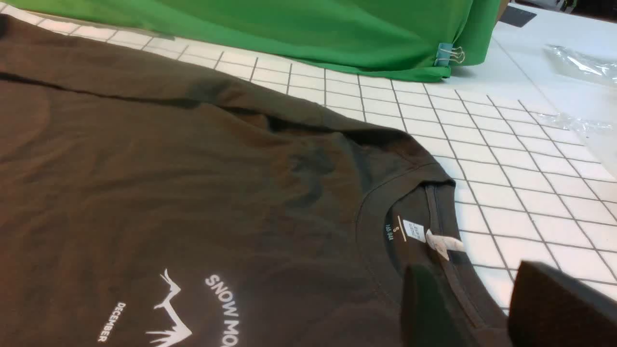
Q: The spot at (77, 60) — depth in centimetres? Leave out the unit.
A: 49
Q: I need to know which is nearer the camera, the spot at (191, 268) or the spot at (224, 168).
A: spot at (191, 268)
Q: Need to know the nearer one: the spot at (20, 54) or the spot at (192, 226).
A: spot at (192, 226)
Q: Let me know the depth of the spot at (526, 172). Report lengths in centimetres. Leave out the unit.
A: 46
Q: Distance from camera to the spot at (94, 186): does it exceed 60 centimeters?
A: no
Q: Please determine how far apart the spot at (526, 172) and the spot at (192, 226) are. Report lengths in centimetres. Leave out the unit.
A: 34
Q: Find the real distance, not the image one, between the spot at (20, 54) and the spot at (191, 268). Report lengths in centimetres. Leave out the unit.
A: 36
